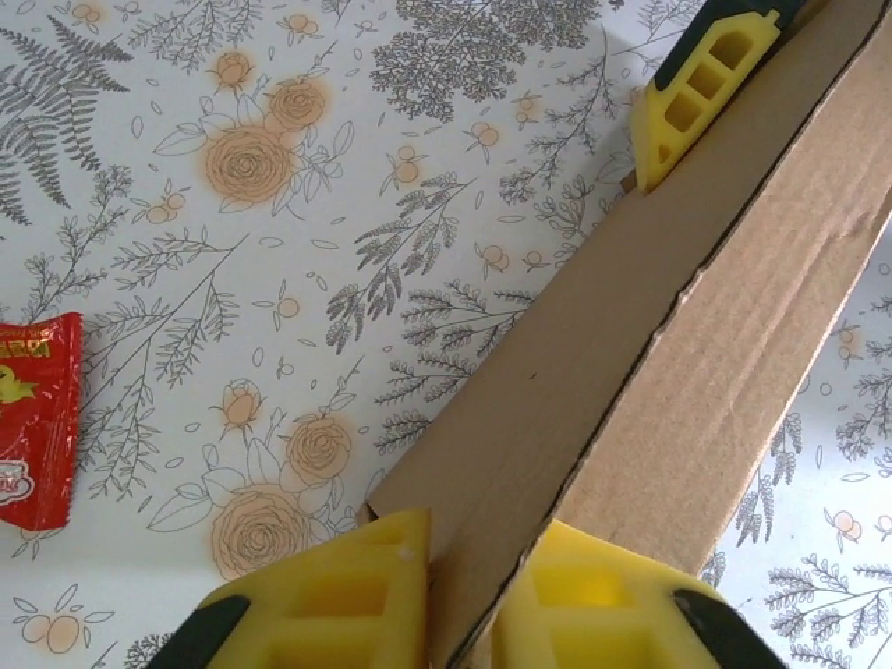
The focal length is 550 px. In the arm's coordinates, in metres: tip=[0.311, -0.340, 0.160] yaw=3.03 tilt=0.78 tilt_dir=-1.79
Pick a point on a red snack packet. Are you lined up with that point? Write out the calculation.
Red snack packet: pixel (42, 351)
Going straight down, the gripper lands at: (426, 523)
Gap right in the picture ≈ -0.158 m
Gap up in the picture ≈ 0.068 m
Picture right, in the arm's axes = (cos(yaw), sin(yaw)) = (cos(3.03), sin(3.03)) = (-0.994, 0.111)
Picture up, in the arm's axes = (-sin(yaw), cos(yaw)) = (-0.111, -0.994)
Move = gap right × picture right + gap up × picture up = -0.158 × (-0.994, 0.111) + 0.068 × (-0.111, -0.994) = (0.150, -0.085) m
Goal = tip + move = (0.311, -0.340) + (0.150, -0.085) = (0.461, -0.425) m
Distance to move = √(0.150² + (-0.085)²) = 0.172 m
Lined up (within 0.02 m)? 0.172 ≥ 0.02, so no
